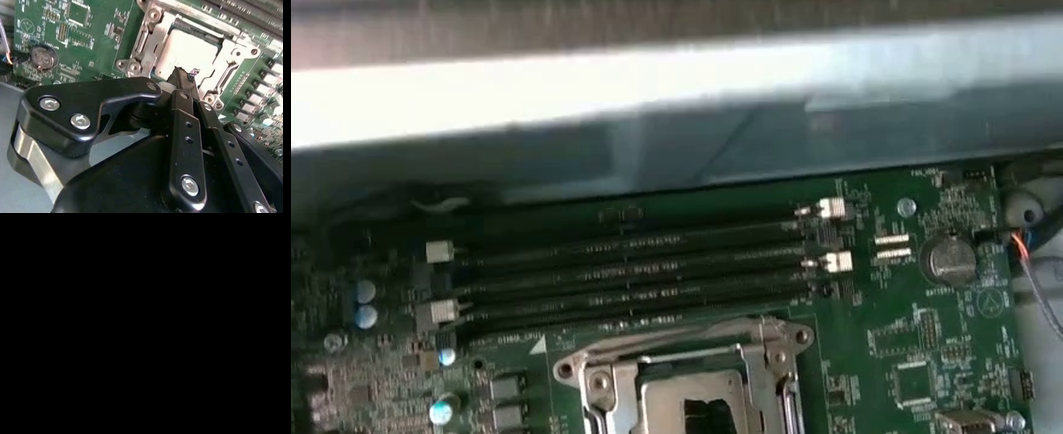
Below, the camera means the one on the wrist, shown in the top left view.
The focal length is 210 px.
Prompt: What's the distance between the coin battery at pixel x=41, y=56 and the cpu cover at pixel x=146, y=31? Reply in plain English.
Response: I'd say 9.7 centimeters.

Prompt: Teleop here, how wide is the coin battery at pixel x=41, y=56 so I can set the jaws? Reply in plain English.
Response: About 2.5 centimeters, judging by the image.

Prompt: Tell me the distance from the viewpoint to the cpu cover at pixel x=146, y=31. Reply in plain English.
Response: The cpu cover at pixel x=146, y=31 sits about 16.3 centimeters away.

